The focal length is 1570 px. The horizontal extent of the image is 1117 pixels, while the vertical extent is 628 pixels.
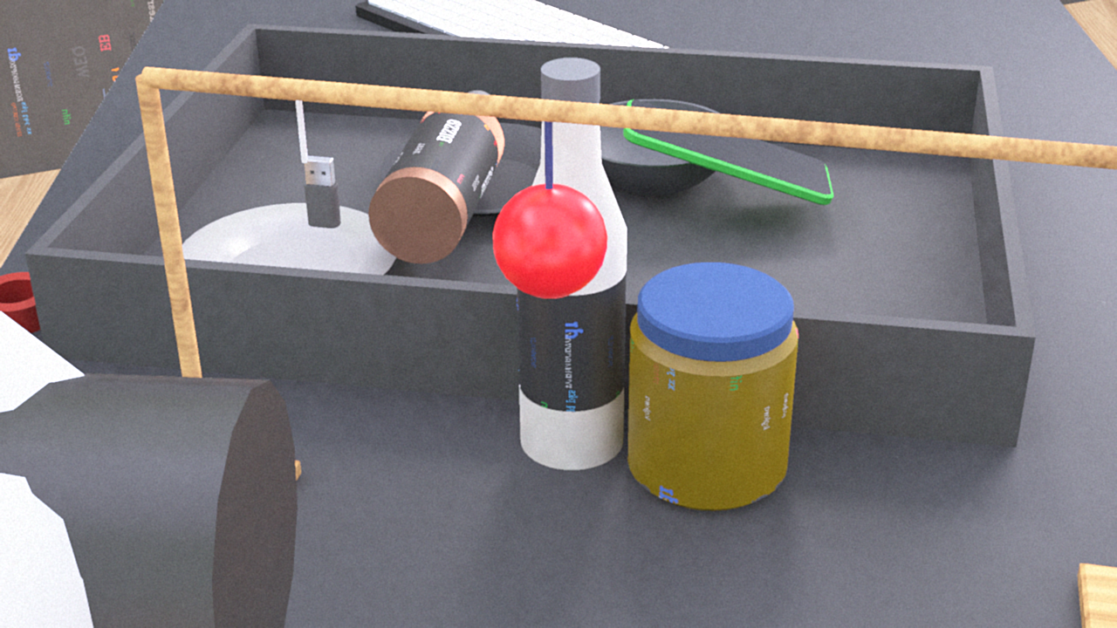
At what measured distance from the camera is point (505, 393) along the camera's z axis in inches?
37.37

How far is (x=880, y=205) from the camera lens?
1.16 metres

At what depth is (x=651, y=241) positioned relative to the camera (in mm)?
1118

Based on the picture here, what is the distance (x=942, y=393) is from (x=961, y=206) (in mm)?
304

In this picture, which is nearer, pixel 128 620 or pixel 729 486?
pixel 128 620

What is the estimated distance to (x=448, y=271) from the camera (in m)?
1.08

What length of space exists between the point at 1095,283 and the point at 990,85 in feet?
0.62

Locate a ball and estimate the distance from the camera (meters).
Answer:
(550, 241), 0.654 meters

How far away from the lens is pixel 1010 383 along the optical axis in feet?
2.90

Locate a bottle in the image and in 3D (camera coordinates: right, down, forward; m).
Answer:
(583,322), at (0.013, 0.004, 0.840)

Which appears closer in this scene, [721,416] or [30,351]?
[30,351]

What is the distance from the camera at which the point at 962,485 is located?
0.88 metres

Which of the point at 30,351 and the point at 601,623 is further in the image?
the point at 601,623

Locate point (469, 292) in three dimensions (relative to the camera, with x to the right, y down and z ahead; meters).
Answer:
(-0.052, -0.013, 0.917)

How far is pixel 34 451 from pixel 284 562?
0.08 m

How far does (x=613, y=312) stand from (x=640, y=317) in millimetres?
24

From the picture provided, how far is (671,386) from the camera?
81.7cm

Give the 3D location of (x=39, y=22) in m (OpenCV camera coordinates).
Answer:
(-1.074, -0.604, 3.242)

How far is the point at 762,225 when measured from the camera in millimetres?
1137
